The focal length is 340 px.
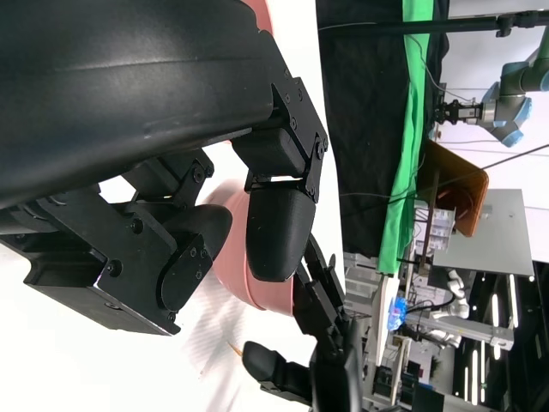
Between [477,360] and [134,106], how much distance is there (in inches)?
209.29

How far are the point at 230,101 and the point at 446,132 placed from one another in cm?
210.5

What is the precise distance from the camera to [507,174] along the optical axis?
6.590 feet

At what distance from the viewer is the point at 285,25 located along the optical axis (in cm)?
38.9

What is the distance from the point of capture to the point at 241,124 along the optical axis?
89 mm

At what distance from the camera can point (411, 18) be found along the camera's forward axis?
0.71 meters

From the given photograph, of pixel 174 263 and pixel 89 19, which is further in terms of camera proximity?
pixel 174 263

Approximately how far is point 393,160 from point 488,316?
4.34 meters

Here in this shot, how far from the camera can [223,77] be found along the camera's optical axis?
81 mm

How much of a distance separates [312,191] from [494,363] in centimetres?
539.8

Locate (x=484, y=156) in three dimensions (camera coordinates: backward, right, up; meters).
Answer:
(-1.981, 1.203, 0.291)

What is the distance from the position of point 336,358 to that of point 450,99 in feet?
4.23

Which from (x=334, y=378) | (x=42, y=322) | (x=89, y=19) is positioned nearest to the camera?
(x=89, y=19)

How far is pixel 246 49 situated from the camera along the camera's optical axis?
3.54 inches

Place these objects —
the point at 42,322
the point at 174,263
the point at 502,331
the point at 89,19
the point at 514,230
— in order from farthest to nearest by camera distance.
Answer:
1. the point at 502,331
2. the point at 514,230
3. the point at 42,322
4. the point at 174,263
5. the point at 89,19

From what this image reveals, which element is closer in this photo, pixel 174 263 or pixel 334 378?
pixel 174 263

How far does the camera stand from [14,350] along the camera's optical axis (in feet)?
0.52

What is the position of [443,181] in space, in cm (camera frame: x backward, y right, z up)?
(-116.2, 56.2, 8.4)

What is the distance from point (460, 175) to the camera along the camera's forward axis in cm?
111.5

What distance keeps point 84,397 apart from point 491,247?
5.155 feet

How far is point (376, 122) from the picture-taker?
878mm

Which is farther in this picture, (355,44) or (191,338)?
(355,44)

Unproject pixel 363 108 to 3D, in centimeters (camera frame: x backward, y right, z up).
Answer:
(-86.7, 21.4, 24.9)
